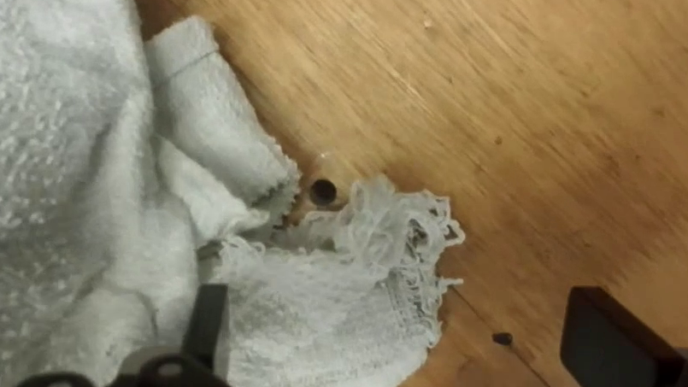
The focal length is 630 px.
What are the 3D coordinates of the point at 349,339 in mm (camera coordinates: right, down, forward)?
(2, 47, 202)

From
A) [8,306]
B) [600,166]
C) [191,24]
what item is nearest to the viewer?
[8,306]

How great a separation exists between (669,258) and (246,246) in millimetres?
136

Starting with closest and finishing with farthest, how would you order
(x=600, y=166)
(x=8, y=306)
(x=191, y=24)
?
(x=8, y=306) → (x=191, y=24) → (x=600, y=166)

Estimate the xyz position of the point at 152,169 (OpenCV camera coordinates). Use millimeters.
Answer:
(-55, -7, 175)

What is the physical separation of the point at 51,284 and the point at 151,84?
2.71 inches

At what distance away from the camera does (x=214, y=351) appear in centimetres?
12.2

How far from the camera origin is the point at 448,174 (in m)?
0.21

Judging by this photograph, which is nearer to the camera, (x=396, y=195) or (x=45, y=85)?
(x=45, y=85)

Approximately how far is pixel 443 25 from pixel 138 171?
0.356 ft

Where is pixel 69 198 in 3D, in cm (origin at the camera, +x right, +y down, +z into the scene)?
(-7.1, 0.1, 15.7)

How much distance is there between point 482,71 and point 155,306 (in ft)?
0.41

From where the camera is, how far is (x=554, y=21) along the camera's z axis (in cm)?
20.7

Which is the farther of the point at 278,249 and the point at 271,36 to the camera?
the point at 271,36

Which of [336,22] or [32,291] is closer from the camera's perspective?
[32,291]

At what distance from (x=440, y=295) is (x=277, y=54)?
9.9 cm

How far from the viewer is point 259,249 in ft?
0.62

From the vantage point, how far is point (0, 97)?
0.479ft

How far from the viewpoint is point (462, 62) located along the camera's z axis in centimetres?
21.0

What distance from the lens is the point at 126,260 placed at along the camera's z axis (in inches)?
6.51

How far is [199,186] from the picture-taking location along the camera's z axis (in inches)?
7.14

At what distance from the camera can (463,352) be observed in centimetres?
22.0

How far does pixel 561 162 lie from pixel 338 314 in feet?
0.28
